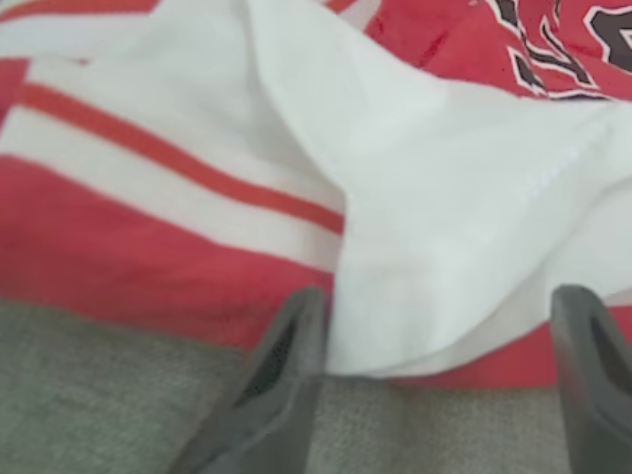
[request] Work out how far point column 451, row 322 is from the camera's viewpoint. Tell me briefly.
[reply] It's about 10.7 centimeters away.
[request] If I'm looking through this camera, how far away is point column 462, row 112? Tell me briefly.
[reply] Point column 462, row 112 sits about 12.6 centimeters away.
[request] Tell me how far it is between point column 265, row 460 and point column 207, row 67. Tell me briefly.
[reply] My estimate is 6.4 centimeters.
